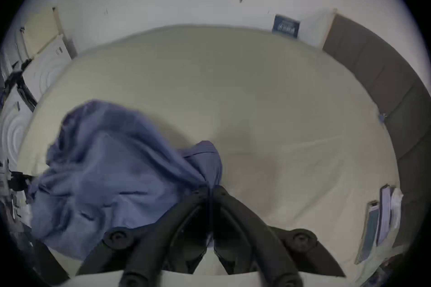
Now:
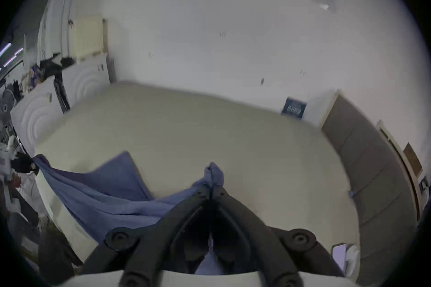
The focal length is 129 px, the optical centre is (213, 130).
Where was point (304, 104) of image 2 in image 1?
[298, 23]
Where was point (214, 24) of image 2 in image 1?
out of view
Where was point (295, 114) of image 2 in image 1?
[289, 33]
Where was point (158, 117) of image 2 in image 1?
[112, 60]
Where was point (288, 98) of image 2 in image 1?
[277, 16]
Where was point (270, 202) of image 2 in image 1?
[296, 124]
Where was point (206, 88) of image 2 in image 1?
[173, 21]
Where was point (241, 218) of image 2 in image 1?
on the gripper
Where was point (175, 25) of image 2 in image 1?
out of view
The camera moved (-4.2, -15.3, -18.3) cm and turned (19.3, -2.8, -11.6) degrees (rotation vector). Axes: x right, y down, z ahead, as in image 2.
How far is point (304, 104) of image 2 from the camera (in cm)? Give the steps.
Match in image 1: (298, 23)
Lens distortion: too large to triangulate
Estimated depth ≈ 82.5 cm
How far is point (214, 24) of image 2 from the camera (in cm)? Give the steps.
Match in image 1: out of view, so can't triangulate
Estimated depth ≈ 70.2 cm
